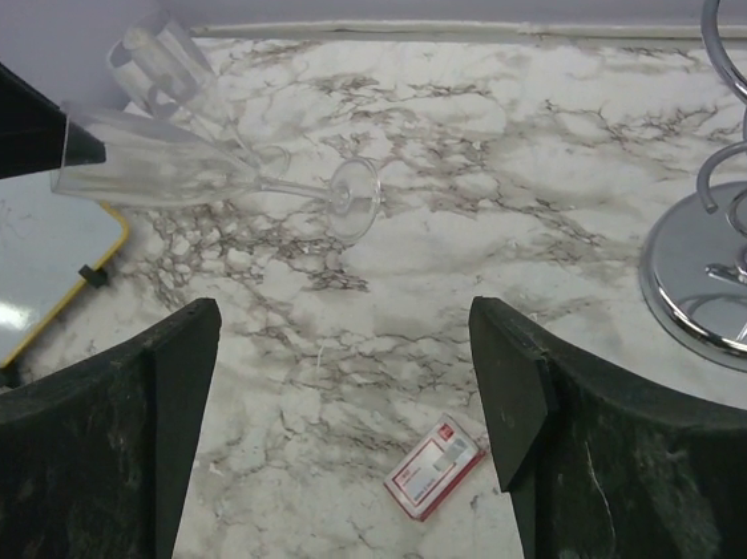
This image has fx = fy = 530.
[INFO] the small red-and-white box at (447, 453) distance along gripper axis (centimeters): 4.2
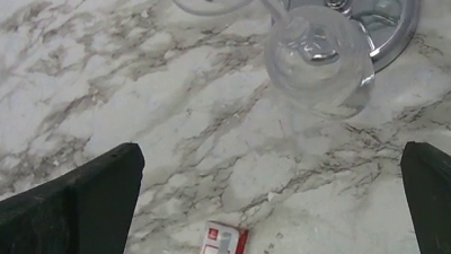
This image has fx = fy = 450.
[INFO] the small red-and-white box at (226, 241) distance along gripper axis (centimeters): 7.5
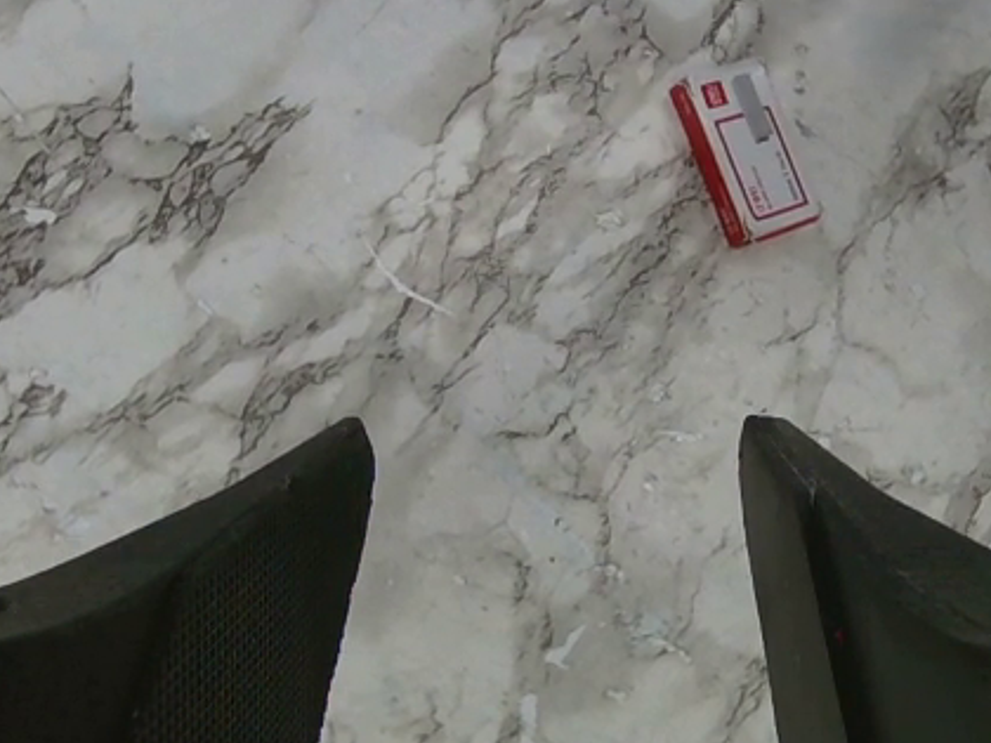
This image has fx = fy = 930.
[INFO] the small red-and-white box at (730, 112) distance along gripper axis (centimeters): 21.4
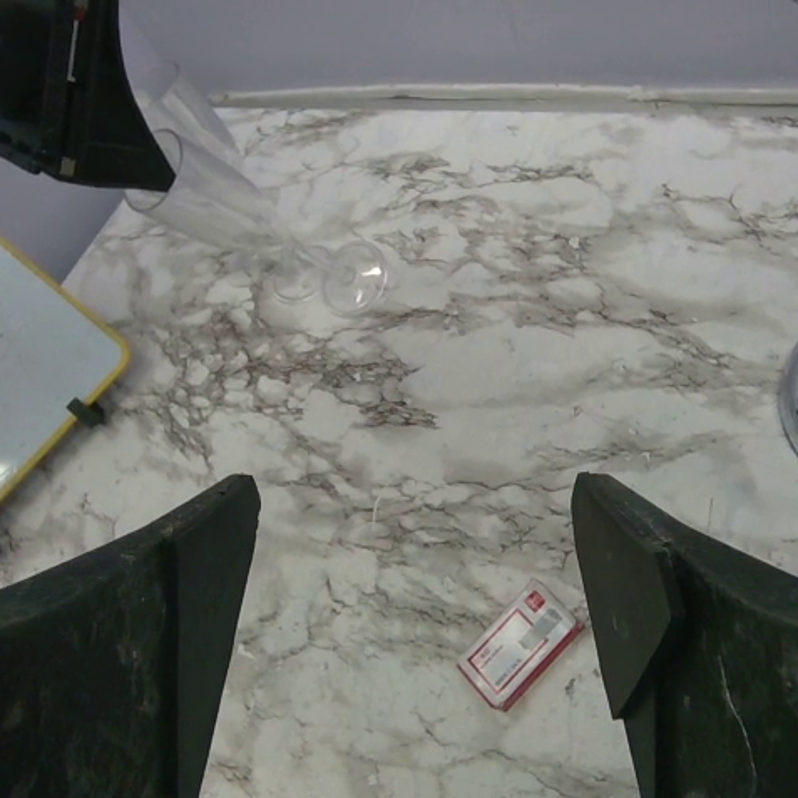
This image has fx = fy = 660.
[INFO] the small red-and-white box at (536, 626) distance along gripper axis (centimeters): 6.2
